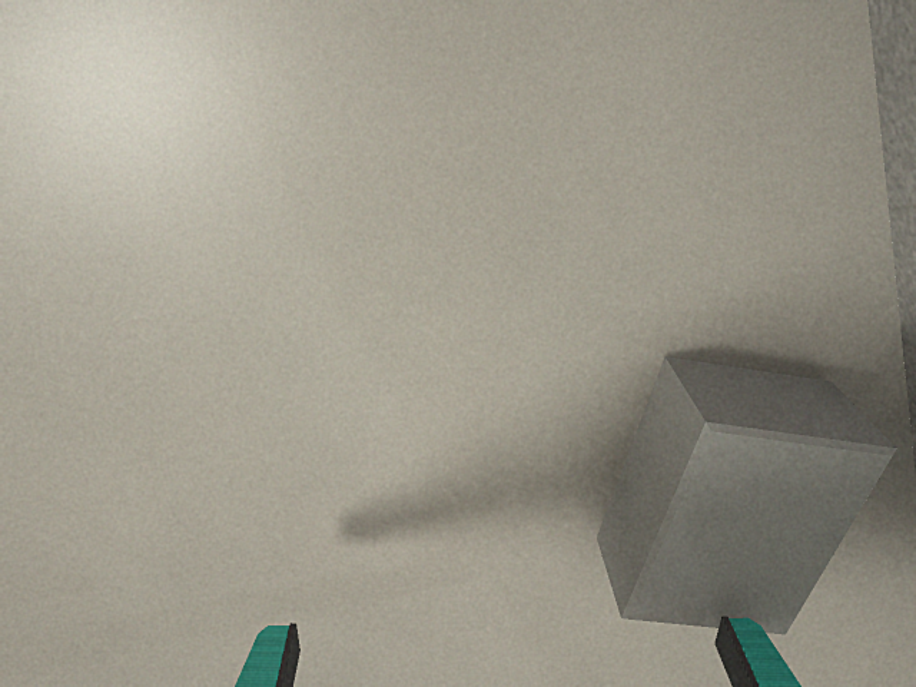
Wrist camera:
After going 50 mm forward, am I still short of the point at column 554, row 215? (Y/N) N.
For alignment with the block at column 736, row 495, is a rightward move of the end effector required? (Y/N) Y.
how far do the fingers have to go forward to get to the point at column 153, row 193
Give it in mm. Still 20 mm.
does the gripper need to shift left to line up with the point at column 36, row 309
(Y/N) Y.
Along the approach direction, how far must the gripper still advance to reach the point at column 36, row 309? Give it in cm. The point at column 36, row 309 is 1.9 cm ahead.
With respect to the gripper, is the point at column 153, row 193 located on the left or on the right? Easy: left.
